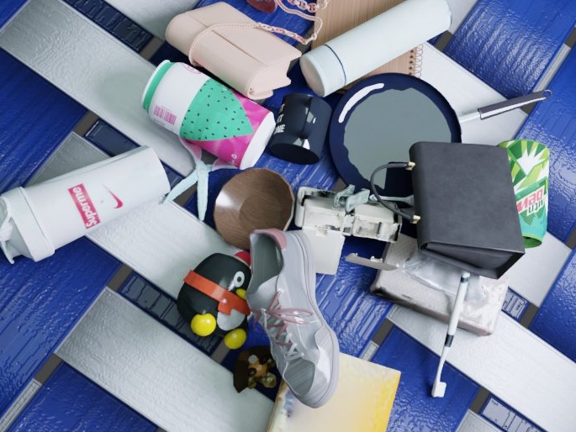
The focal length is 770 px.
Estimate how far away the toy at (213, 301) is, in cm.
99.4
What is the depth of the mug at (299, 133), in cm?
106.5
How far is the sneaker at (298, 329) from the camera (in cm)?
93.5
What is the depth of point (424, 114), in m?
1.125
